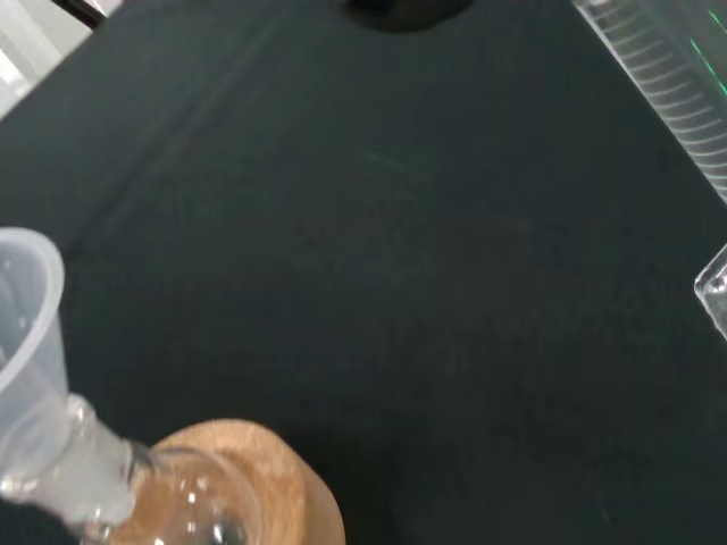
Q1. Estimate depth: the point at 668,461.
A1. Approx. 19.8 centimetres

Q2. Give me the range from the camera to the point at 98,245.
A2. Approx. 38.9 centimetres

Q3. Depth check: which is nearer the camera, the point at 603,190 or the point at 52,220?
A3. The point at 603,190

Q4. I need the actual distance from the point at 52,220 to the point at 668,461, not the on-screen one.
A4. Approx. 37.1 centimetres

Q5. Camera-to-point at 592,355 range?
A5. Approx. 22.8 centimetres

